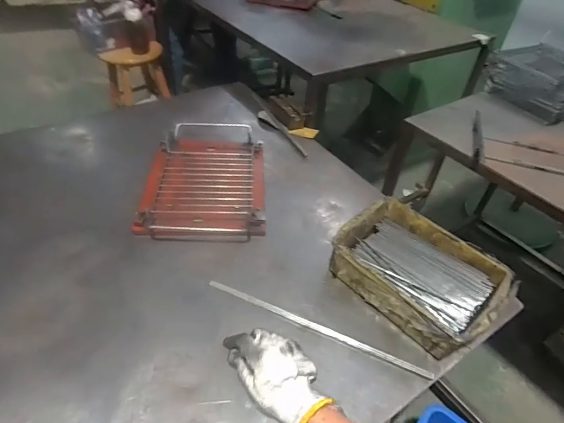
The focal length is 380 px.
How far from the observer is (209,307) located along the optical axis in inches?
22.95

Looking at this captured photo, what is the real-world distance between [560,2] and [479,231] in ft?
3.072

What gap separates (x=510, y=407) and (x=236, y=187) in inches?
44.39

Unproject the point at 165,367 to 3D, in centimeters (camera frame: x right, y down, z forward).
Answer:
(-16.1, 21.6, 51.9)

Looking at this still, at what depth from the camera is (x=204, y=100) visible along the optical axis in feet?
3.515

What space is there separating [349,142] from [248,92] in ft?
4.159

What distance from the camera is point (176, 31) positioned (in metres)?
1.878

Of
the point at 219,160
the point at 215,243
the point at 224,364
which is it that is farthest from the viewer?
the point at 219,160

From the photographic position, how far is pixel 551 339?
1.319 metres

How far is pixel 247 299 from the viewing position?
599 mm

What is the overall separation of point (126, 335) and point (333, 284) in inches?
13.13

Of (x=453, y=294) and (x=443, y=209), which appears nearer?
(x=453, y=294)

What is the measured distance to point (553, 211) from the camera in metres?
0.685

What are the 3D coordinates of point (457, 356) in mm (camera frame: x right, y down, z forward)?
(264, 218, 564)

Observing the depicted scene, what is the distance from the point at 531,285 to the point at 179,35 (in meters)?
1.923

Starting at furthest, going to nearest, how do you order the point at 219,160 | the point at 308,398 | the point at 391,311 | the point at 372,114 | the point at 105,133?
1. the point at 372,114
2. the point at 105,133
3. the point at 219,160
4. the point at 391,311
5. the point at 308,398

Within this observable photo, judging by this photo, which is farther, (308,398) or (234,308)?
(234,308)

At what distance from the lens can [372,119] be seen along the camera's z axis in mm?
2135

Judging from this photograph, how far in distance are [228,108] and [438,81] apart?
1.153 metres

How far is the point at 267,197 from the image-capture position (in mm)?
782

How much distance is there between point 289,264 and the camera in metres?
0.673

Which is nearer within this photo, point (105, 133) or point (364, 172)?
point (105, 133)

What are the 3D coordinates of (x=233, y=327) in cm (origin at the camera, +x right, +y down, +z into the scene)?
(-7.3, 17.4, 56.5)
